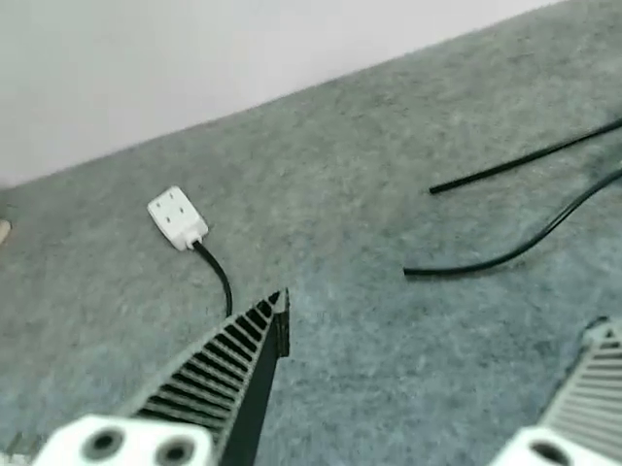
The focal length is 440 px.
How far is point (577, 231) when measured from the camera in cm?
22.3

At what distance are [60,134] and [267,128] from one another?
222 mm

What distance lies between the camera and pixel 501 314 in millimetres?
209

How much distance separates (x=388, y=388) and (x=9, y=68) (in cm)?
42.5

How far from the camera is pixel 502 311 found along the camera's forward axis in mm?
210

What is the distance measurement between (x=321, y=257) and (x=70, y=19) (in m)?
0.301

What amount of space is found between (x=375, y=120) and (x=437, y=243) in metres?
0.135

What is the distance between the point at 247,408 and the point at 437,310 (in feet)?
0.492

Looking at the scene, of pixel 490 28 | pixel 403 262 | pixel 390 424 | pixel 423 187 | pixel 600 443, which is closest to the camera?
pixel 600 443

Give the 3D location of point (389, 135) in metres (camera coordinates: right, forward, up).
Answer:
(0.058, 0.325, 0.073)

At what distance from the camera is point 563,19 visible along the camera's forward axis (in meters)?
0.348

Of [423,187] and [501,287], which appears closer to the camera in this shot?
[501,287]

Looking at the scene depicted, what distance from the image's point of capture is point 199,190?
36.1cm

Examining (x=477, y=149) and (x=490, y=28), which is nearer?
(x=477, y=149)

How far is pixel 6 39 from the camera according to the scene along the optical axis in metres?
0.376

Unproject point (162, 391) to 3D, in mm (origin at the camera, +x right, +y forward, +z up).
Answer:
(-29, 86, -31)

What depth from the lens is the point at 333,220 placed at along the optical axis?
286mm

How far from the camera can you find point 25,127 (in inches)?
17.26

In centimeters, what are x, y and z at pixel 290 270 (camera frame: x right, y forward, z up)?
(-1.3, 27.1, -2.3)

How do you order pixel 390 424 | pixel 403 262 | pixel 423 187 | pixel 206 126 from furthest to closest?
pixel 206 126
pixel 423 187
pixel 403 262
pixel 390 424

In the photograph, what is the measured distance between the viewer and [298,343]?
0.773 ft

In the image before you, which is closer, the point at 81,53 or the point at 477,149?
the point at 477,149

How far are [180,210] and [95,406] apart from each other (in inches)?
5.42
